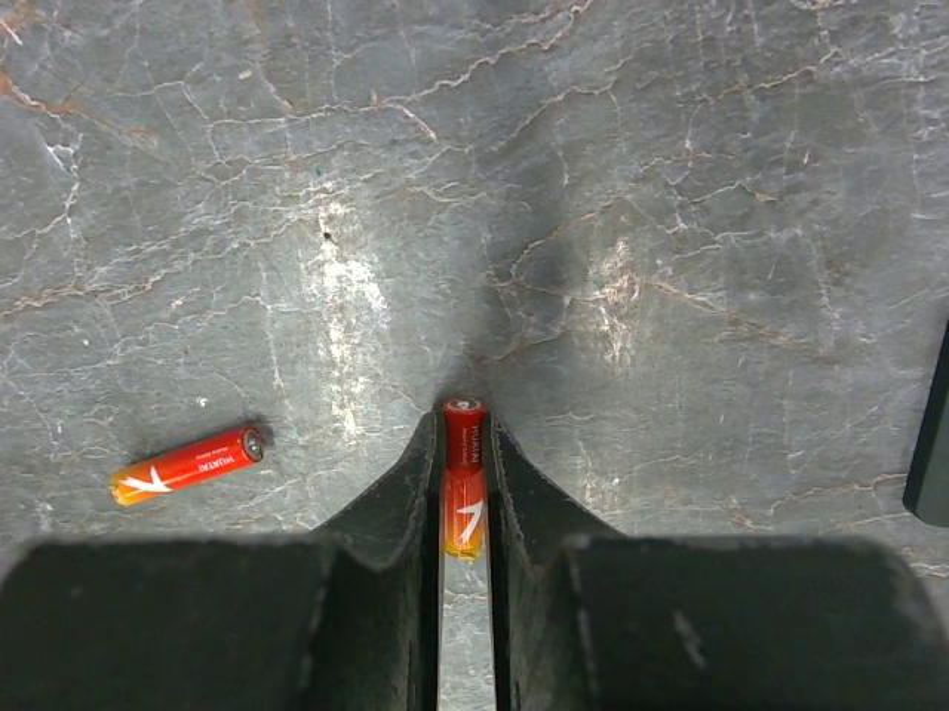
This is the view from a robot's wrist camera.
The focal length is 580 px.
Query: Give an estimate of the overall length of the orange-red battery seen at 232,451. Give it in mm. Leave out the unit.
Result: 43
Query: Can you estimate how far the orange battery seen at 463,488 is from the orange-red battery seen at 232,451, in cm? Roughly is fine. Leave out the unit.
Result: 6
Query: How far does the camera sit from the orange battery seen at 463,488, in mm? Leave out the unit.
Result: 148
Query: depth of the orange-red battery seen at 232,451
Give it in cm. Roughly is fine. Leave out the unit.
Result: 15
